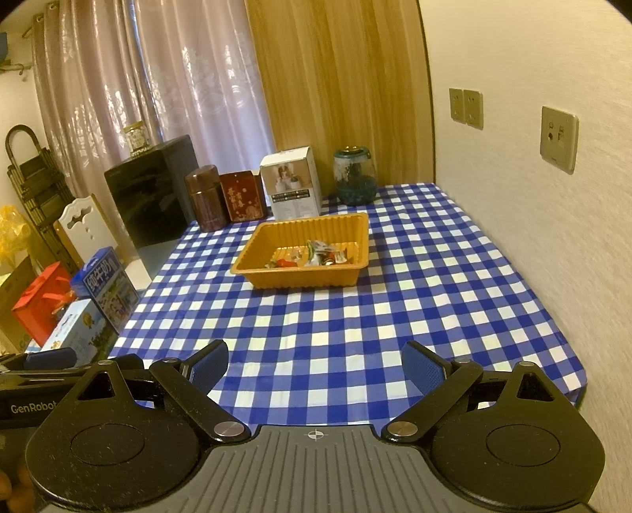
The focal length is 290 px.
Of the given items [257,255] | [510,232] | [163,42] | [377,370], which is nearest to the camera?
[377,370]

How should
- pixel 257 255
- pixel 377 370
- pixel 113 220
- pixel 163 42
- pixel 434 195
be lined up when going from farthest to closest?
pixel 113 220 → pixel 163 42 → pixel 434 195 → pixel 257 255 → pixel 377 370

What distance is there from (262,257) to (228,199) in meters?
0.292

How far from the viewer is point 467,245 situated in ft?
2.002

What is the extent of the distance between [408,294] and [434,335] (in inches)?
4.29

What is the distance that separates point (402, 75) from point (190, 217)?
940mm

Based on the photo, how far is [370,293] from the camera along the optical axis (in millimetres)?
550

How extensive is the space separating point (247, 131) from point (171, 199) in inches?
31.58

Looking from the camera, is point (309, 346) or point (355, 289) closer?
point (309, 346)

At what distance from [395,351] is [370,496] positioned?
16.35 inches

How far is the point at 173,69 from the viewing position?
131.4cm

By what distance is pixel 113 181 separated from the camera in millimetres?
950

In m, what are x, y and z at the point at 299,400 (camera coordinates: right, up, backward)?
(-0.022, -0.179, -0.389)

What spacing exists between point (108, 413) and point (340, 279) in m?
0.518

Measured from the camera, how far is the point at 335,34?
2.117ft

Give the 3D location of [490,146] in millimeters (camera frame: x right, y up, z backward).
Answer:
(385, 278, -524)

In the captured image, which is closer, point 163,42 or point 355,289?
point 355,289

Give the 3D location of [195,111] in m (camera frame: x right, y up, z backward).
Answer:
(-0.727, 0.979, -1.488)

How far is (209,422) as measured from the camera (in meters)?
0.059

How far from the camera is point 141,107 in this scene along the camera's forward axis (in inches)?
54.46

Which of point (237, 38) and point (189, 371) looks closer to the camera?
point (189, 371)

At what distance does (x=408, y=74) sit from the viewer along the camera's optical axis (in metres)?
0.716

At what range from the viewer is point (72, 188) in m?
1.698
